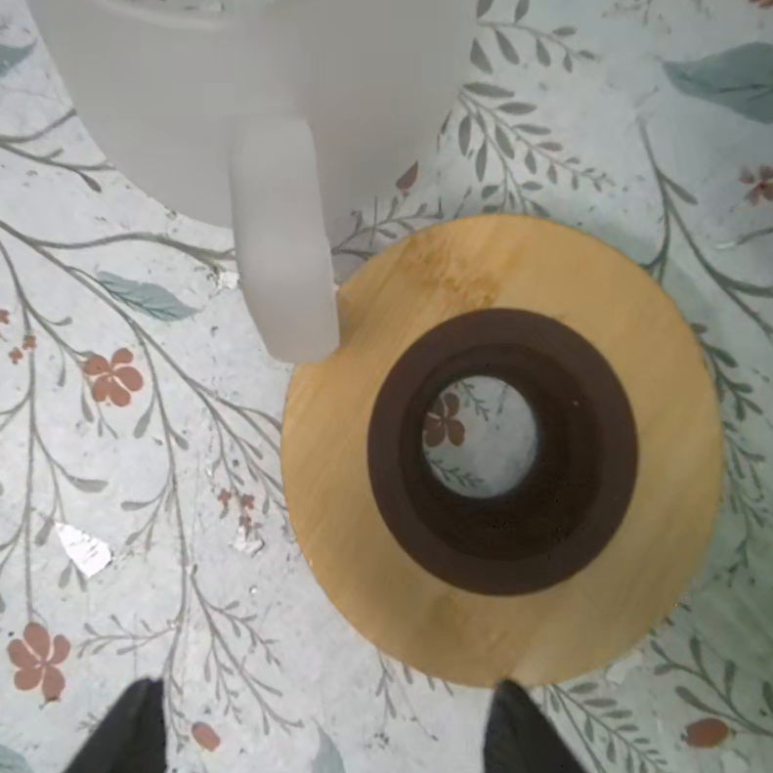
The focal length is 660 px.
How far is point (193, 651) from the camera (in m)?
0.177
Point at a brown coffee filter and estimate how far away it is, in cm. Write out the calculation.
Location: (519, 586)
Edges: (281, 450), (721, 450)
Apparent span = 721 − 281 = 440 px
Actual span ≈ 10.0 cm
Distance from the camera = focal length × actual span / apparent span = 660 × 10.0 / 440 = 15.0 cm
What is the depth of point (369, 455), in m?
0.153
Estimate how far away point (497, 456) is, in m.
0.177
